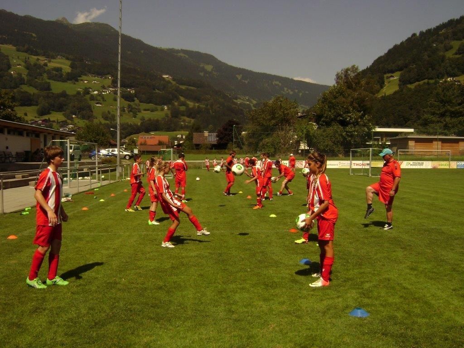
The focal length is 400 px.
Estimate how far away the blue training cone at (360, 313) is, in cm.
511.7
